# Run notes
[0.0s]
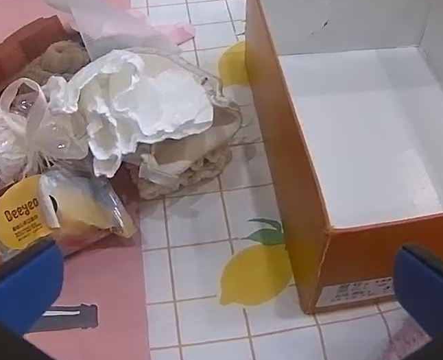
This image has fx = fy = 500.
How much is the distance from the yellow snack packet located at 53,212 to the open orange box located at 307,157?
18.6 centimetres

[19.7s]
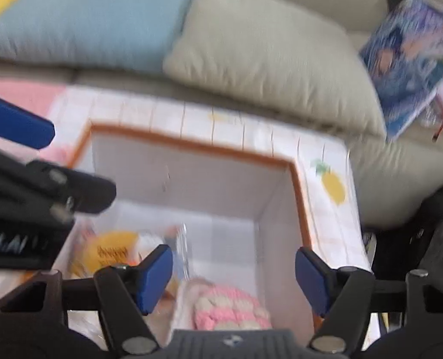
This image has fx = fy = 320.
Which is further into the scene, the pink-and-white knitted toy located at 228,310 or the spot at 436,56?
The spot at 436,56

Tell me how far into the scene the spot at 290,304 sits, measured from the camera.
26.4 centimetres

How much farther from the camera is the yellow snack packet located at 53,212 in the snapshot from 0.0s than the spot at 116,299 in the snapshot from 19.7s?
28.8 centimetres

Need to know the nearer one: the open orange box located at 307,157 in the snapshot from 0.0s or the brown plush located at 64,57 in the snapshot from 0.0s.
The open orange box

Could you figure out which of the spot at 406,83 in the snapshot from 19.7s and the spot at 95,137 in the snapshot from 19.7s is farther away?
The spot at 406,83 in the snapshot from 19.7s

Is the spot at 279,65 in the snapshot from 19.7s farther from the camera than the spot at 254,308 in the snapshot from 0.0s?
Yes

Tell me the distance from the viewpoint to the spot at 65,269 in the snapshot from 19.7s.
27.6 centimetres

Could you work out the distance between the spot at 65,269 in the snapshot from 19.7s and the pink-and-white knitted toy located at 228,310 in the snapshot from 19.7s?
15.8 centimetres

